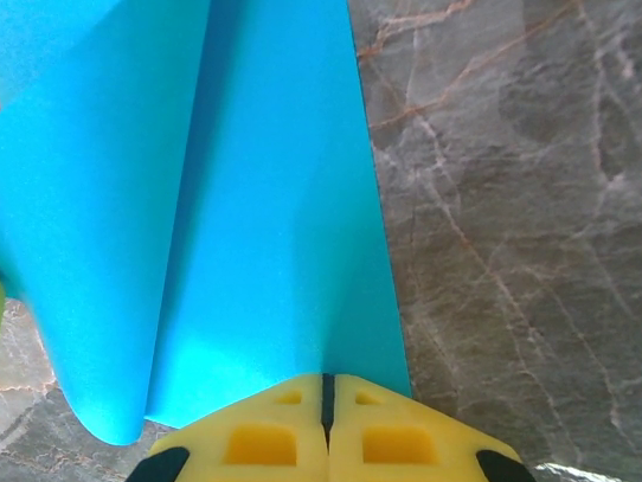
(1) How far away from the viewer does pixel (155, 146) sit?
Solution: 3.2 in.
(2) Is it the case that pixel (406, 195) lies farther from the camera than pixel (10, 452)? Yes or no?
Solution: No.
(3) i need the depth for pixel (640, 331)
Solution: 2.4 in.
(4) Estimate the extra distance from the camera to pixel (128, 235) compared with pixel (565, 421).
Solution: 0.8 in.
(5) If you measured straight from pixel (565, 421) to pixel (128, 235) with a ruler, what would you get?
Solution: 3.3 in.
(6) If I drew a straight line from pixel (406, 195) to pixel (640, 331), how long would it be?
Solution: 1.4 in.
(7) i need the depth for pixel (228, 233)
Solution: 3.5 in.
